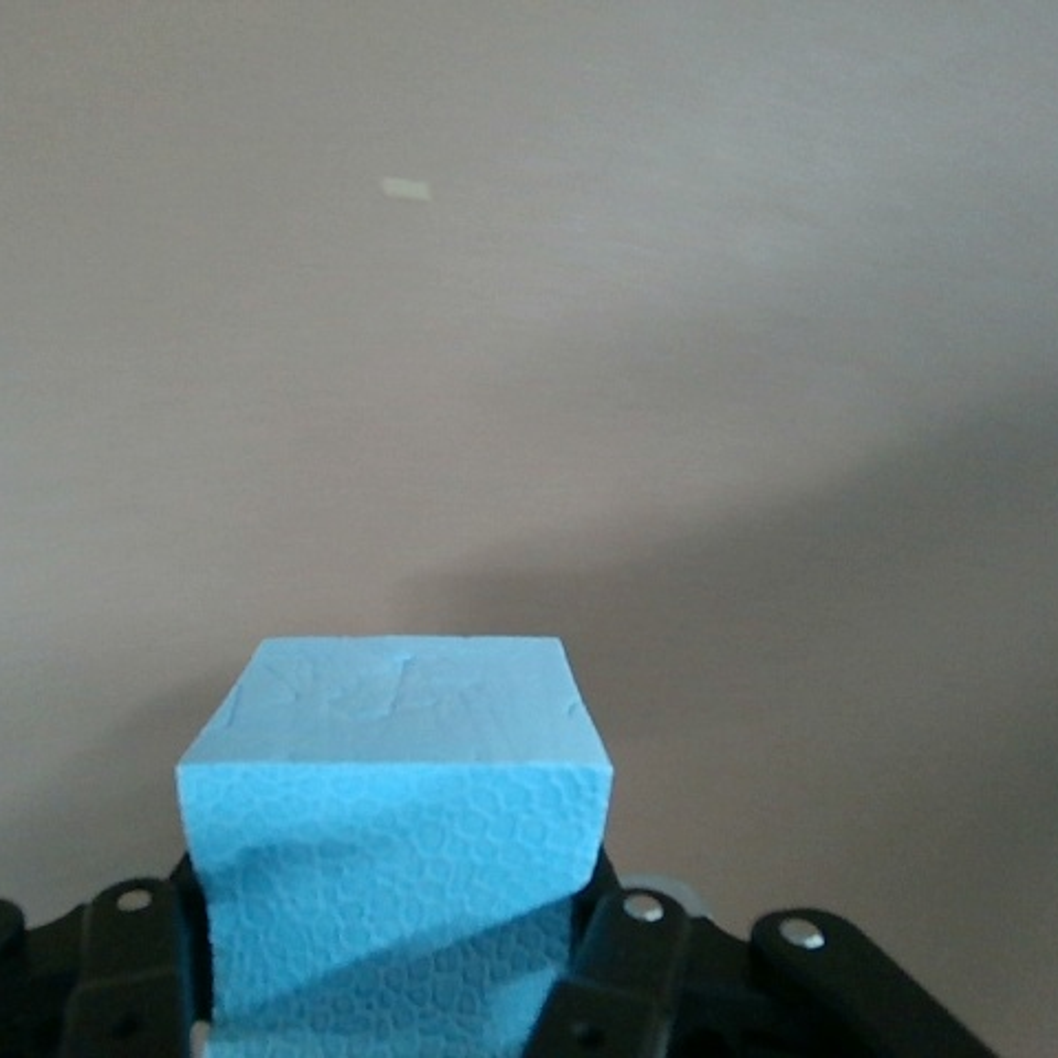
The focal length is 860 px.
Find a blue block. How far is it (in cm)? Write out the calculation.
Pixel: (397, 794)
Opposite edges: (190, 846), (598, 846)
Size in the image = 598 - 190 = 408 px
True size ≈ 5.4 cm
Depth = focal length × true size / size in the image = 860 × 5.4 / 408 = 11.4 cm
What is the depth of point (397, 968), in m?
0.119
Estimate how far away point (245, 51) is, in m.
0.213
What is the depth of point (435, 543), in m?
0.230
